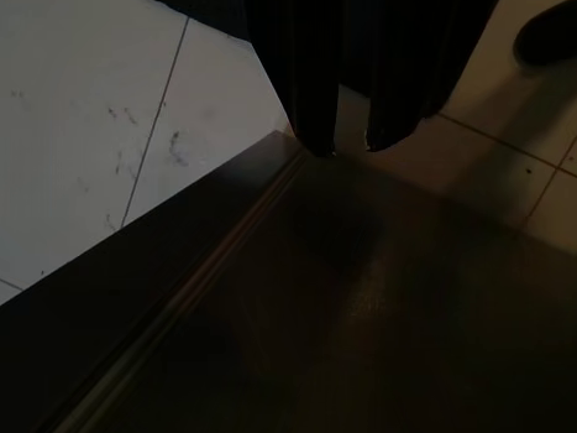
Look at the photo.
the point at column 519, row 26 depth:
0.563 m
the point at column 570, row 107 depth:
0.593 m
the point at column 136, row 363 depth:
0.166 m
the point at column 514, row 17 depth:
0.559 m
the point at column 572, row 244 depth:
0.655 m
